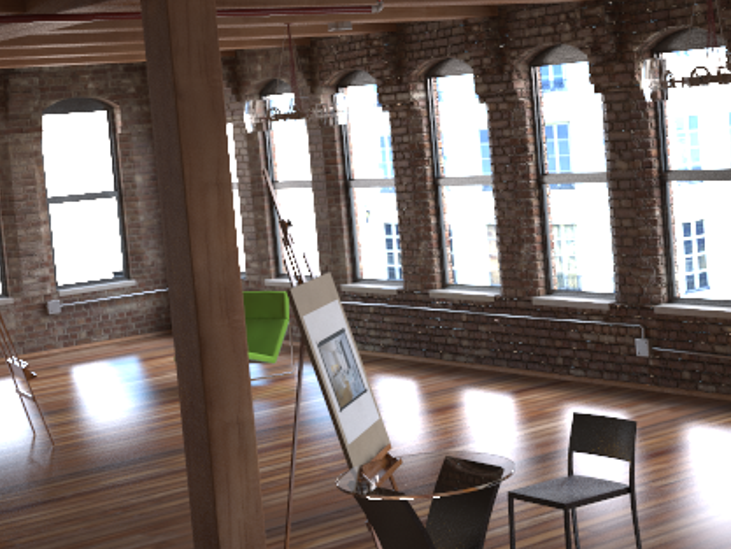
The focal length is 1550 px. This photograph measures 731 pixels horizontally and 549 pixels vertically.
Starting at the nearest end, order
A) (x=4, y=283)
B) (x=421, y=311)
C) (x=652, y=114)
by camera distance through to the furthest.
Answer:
(x=652, y=114), (x=421, y=311), (x=4, y=283)

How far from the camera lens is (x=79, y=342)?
18.0 m

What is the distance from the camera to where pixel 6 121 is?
17.3 metres

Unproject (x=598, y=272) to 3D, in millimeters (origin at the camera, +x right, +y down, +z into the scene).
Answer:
(1954, -15, 12908)

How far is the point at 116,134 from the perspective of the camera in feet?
59.9

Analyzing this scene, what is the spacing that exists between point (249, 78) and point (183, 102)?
8.52 m

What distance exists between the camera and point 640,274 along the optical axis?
40.2 feet

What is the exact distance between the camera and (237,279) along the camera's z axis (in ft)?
27.6

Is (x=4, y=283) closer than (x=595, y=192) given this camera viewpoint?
No

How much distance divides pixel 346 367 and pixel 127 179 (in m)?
10.8

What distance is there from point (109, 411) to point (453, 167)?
3.79 metres

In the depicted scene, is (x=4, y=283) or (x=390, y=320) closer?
(x=390, y=320)

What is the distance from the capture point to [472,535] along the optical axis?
6.24 metres

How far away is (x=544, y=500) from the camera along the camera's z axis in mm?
6436

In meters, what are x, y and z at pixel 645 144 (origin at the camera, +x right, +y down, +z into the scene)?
(2.21, -1.02, 12.11)

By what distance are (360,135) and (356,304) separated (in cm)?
168

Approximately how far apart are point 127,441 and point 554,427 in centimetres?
338

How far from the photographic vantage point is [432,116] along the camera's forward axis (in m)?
14.5

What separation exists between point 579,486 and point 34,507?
4842 mm

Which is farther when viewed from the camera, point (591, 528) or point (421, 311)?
point (421, 311)

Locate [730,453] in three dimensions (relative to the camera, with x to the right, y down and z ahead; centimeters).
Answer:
(237, 116, 996)

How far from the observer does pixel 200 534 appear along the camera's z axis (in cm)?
857

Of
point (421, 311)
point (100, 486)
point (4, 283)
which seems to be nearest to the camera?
point (100, 486)
